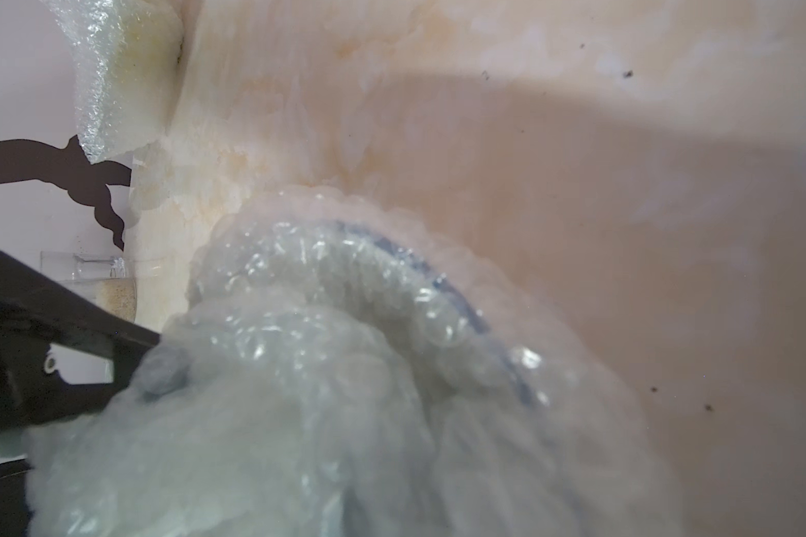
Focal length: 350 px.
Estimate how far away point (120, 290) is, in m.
0.47
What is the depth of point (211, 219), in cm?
29.4
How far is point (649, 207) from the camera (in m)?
0.09
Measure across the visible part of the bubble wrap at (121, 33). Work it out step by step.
Actual span ≈ 10.6 cm
Edges: (71, 50), (178, 15)
Span in pixels = √((178 - 71)² + (50 - 15)²) = 113 px
